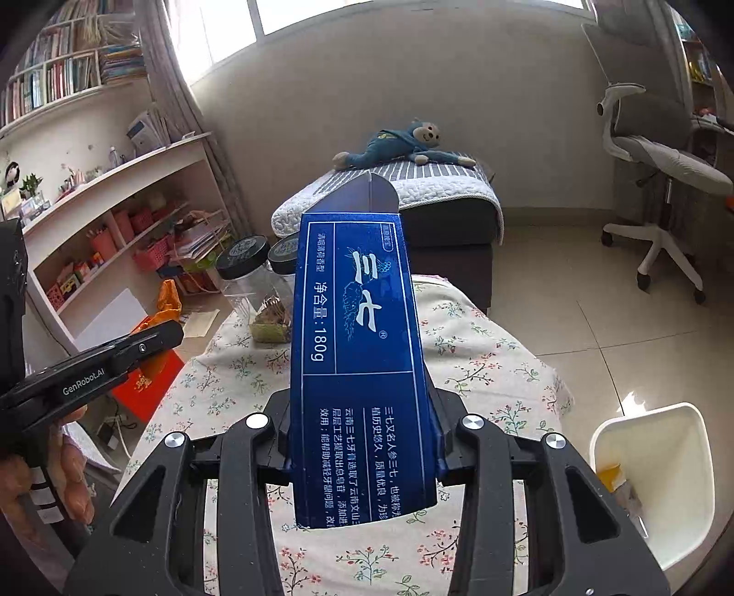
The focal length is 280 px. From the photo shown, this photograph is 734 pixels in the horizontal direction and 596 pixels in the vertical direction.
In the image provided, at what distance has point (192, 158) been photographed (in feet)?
3.238

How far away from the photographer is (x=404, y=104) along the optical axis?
0.929 m

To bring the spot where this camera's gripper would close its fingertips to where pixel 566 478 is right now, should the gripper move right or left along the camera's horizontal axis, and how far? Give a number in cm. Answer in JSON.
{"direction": "right", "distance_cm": 5.1}

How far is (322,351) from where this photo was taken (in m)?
0.092

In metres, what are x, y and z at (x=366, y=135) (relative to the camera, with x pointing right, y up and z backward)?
(-0.005, 0.685, -1.041)

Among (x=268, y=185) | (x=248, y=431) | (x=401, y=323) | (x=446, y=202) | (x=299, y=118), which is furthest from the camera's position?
(x=268, y=185)

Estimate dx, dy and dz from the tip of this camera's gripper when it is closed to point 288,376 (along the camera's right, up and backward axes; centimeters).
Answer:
(-11.8, -7.7, -26.9)

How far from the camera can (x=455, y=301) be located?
452 millimetres

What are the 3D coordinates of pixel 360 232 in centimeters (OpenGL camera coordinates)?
(-0.3, 2.7, -11.2)

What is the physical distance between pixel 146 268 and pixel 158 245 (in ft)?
0.444

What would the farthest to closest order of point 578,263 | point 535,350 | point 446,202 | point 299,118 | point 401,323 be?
1. point 299,118
2. point 578,263
3. point 535,350
4. point 446,202
5. point 401,323

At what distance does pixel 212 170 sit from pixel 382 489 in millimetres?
1469

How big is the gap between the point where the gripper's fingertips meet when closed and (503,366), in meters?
0.269

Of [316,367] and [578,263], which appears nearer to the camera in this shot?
[316,367]

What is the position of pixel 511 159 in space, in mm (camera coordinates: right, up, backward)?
(604, 588, -974)

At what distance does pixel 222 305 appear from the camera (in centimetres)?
113.8

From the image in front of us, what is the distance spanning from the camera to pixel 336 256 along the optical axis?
0.106 metres

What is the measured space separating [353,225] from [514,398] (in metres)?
0.289

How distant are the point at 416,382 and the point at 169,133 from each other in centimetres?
155.8

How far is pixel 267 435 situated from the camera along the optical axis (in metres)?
0.076

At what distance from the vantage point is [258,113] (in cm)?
102.3

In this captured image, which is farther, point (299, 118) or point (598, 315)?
point (299, 118)

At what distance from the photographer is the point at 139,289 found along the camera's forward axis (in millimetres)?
1081

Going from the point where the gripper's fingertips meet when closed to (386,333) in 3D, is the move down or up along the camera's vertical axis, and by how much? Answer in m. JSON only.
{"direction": "up", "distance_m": 0.025}

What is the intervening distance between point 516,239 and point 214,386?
115.5 cm

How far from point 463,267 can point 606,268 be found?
670 mm

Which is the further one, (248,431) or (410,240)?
(410,240)
